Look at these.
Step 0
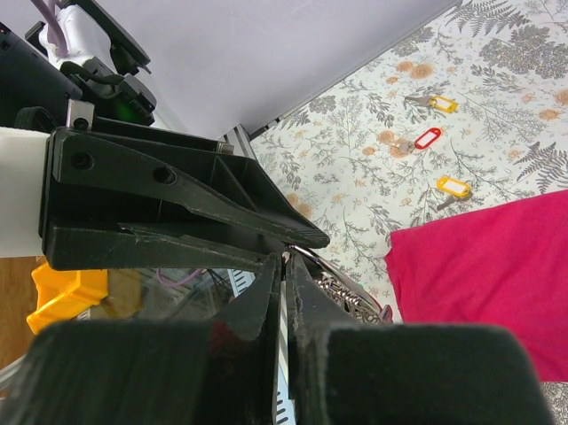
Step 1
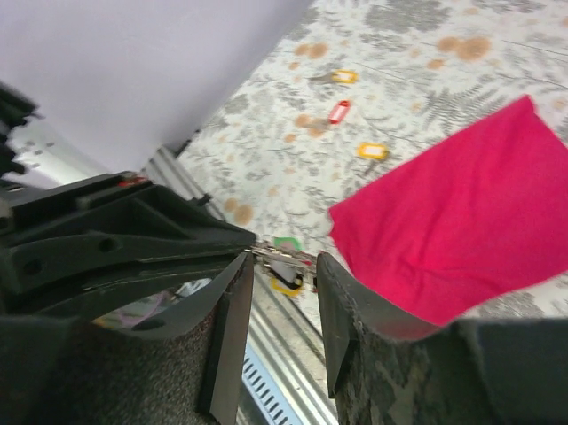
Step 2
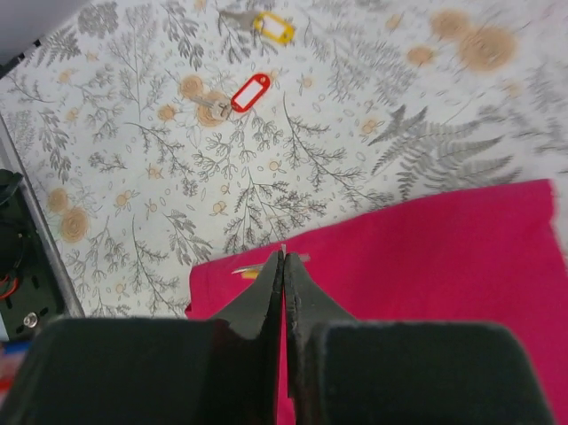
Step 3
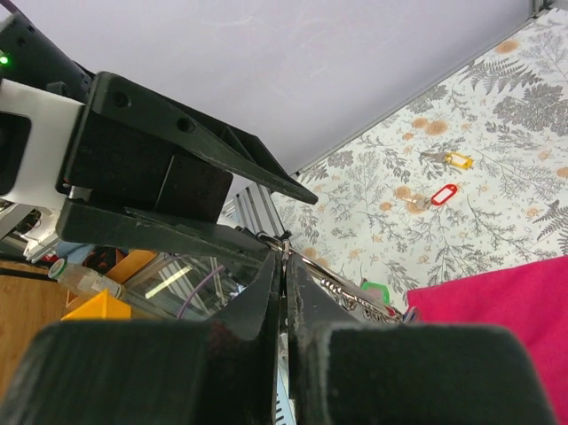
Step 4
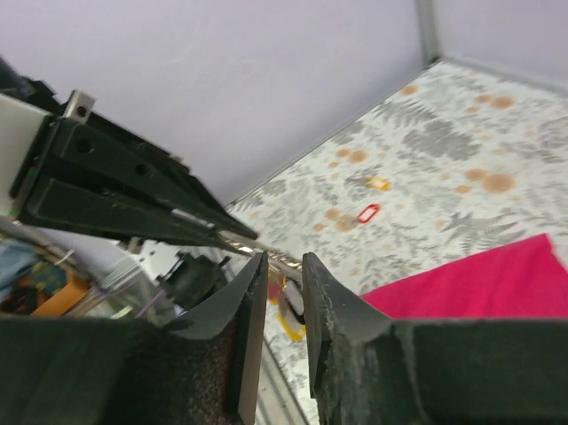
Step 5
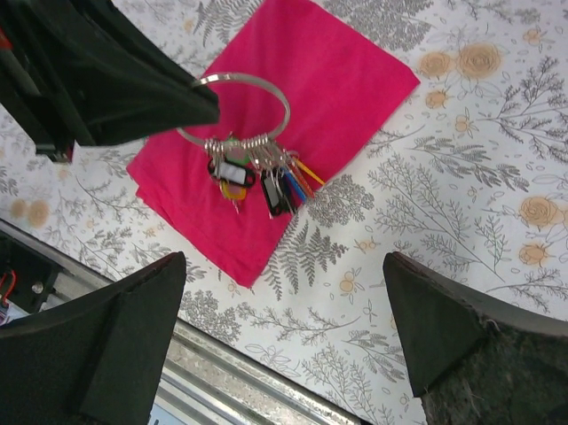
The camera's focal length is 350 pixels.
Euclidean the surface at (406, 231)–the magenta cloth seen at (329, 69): 18.8cm.
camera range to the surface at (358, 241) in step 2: 29.1cm.
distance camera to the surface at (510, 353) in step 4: 3.2cm.
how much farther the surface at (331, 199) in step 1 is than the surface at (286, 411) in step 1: 8.2cm.
